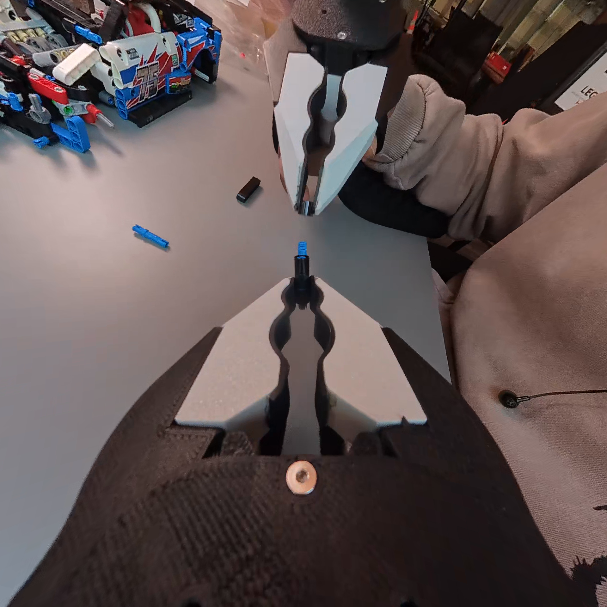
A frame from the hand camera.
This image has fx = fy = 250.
[request] What distance is there between the small black block near x=248, y=189 and the blue pin near x=150, y=237? I need it in cm.
[reply] 10.4 cm
[request] Does the partly built race car near x=98, y=72 or the point at x=550, y=186 sit farther from the camera?
[reply] the point at x=550, y=186
[request] By how much does the camera's distance to the blue pin near x=150, y=237 exceed its distance to the grey table near x=82, y=328? I need it in cm.
[reply] 3.9 cm
[request] Of the point at x=34, y=447 and the small black block near x=248, y=189, is the latter farther from the camera?
[reply] yep
[request] Which is further off, the point at x=175, y=13 or the point at x=500, y=76?
[reply] the point at x=500, y=76
[request] From where this photo was taken, how far away is the point at x=510, y=125? I need it in cm.
[reply] 29.7 cm
[request] So how far away from us is the point at x=400, y=360 in this picture? I need it in cm.
[reply] 8.2 cm
[request] Estimate the camera's range to the point at x=506, y=223. I need it in cm.
[reply] 31.5 cm
